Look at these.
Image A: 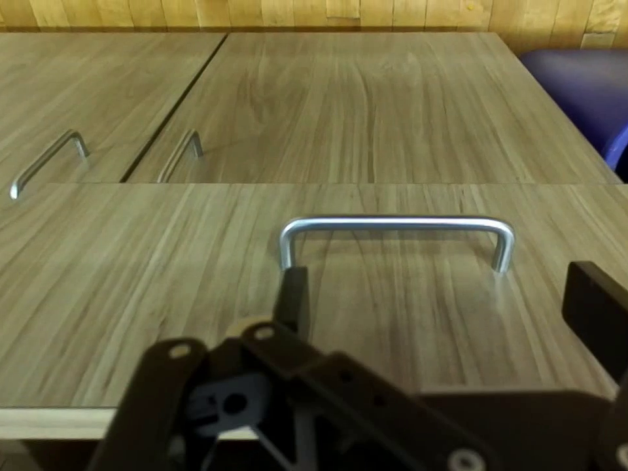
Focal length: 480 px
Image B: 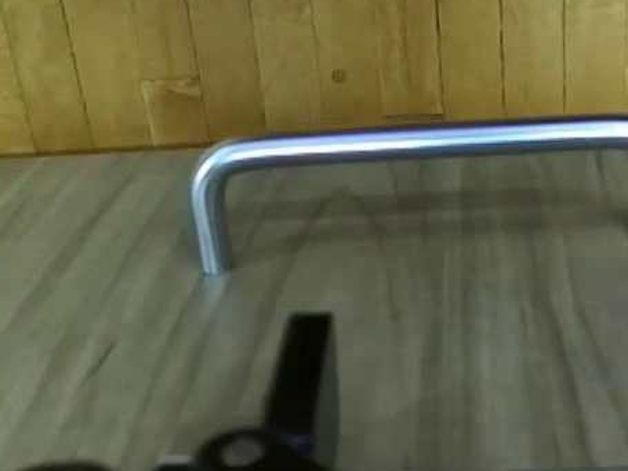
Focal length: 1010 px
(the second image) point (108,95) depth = 105.3 cm.
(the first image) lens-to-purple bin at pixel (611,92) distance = 51.6 cm.
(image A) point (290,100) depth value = 56.7 cm.
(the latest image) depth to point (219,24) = 101.1 cm.
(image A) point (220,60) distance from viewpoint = 67.6 cm.
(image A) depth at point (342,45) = 72.4 cm.
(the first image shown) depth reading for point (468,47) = 71.0 cm.
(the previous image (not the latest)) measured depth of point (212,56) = 69.7 cm.
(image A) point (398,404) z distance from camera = 8.4 cm.
